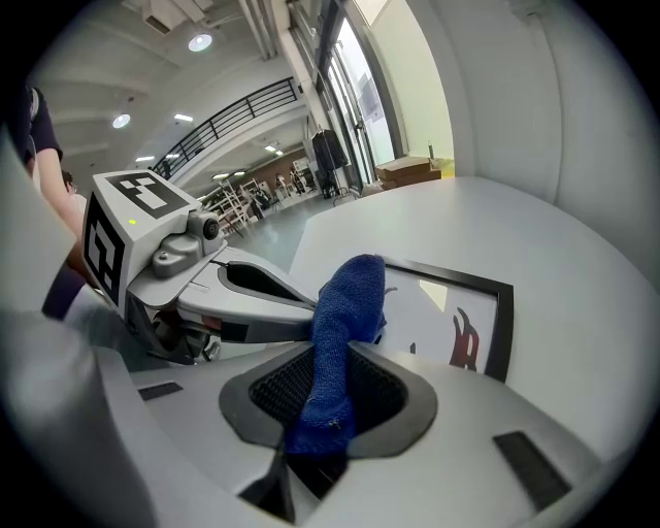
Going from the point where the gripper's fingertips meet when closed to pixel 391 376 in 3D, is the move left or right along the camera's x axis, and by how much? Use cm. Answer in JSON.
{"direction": "right", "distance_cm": 3.4}

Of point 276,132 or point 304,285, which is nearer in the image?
point 304,285

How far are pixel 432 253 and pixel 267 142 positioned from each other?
540.7 cm

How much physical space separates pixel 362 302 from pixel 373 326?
0.068 feet

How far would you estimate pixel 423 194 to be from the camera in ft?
1.161

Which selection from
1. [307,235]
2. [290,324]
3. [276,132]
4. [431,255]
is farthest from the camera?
[276,132]

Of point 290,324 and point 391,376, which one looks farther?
point 290,324

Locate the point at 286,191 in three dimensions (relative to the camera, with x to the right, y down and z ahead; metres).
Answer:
(-1.413, -2.329, 4.629)

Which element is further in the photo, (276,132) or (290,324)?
(276,132)

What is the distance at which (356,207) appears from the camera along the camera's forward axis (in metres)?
0.416

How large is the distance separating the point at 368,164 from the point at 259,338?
2549 millimetres

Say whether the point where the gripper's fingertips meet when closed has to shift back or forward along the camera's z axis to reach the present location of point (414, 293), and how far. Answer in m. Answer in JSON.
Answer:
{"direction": "forward", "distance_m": 0.028}

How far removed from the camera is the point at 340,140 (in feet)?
8.529

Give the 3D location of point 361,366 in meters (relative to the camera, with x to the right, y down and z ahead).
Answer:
(0.018, 0.059, 0.080)

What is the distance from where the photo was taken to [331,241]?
0.966ft

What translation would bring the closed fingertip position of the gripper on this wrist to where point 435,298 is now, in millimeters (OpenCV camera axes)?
(100, -23, 15)

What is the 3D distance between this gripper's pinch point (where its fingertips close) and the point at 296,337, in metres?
0.019

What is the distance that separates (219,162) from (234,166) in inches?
27.67

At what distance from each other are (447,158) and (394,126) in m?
0.610

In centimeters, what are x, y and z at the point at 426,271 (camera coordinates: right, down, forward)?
(9.7, 0.8, 14.4)

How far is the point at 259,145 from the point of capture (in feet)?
12.111

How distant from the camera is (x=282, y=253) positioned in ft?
7.772

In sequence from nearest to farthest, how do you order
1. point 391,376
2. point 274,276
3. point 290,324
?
point 391,376 < point 290,324 < point 274,276

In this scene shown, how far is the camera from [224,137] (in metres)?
2.925

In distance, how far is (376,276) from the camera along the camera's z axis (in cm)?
11.7

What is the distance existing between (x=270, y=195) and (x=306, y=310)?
214.32 inches

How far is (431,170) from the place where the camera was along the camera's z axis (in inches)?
19.82
